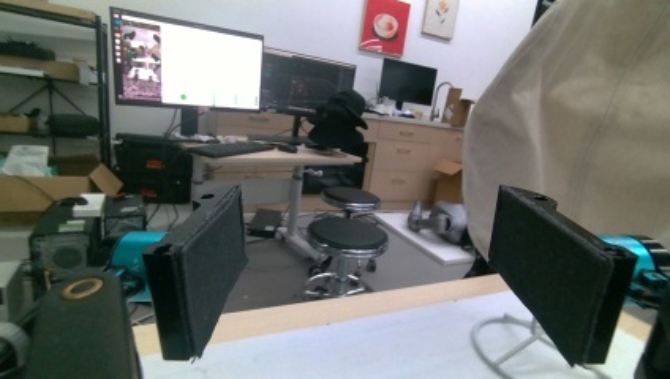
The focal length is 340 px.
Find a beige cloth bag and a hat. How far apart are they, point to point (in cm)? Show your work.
Beige cloth bag: at (568, 127), depth: about 24.1 cm
Hat: at (335, 120), depth: about 162.0 cm
Offset across the image: about 31.5 cm
Depth offset = 162.0 - 24.1 = 137.9 cm
Straight-line distance = sqrt(offset across the image^2 + depth offset^2) = sqrt(31.5^2 + 137.9^2) = 141.5 cm
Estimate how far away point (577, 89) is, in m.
0.234
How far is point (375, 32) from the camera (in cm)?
320.1
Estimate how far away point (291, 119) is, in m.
2.484
